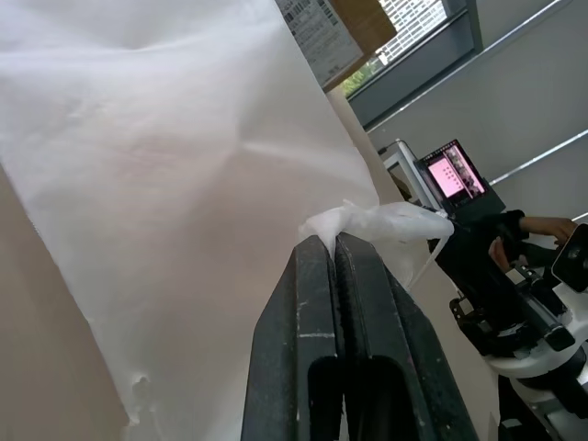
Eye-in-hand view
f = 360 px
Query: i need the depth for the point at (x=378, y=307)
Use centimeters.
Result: 6.5
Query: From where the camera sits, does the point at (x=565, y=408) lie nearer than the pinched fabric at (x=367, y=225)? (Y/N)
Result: N
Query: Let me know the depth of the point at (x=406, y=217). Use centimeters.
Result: 11.7
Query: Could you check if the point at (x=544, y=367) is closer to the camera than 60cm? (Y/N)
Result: Y
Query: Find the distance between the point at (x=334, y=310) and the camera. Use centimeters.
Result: 6.8
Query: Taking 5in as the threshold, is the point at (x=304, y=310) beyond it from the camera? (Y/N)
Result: N
